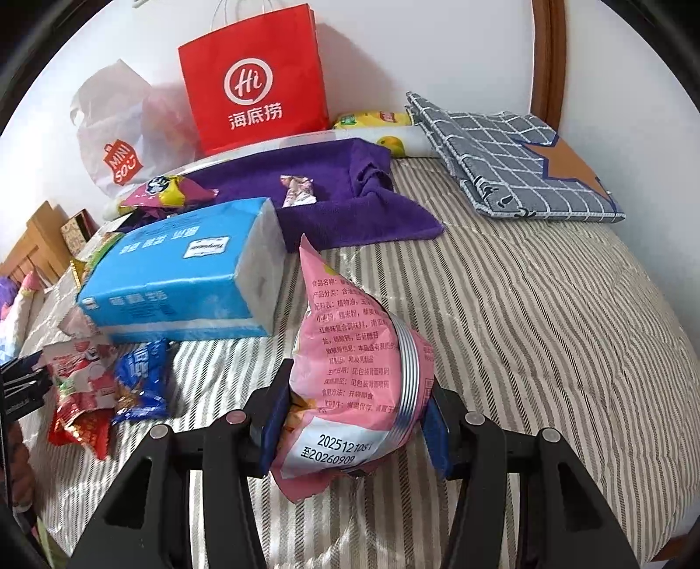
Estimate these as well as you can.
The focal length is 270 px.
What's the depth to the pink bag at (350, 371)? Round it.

9 cm

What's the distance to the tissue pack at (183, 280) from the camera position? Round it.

12 cm

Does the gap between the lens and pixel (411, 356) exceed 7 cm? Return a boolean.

true

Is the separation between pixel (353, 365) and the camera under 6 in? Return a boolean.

true

